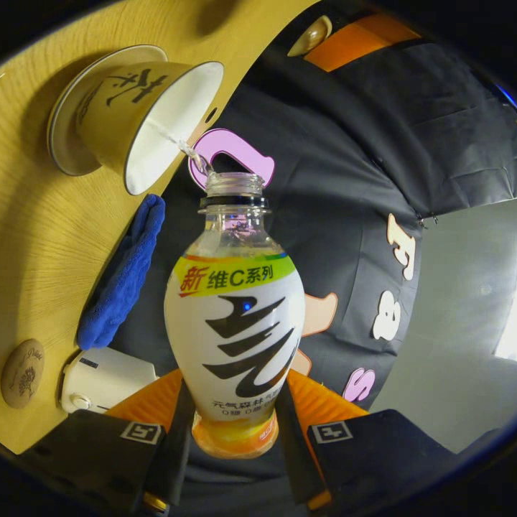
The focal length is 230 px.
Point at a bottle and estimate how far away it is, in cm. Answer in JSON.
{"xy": [235, 291], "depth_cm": 7.7}
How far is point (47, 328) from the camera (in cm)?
20.7
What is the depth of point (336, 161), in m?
0.758
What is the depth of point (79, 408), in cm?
25.0
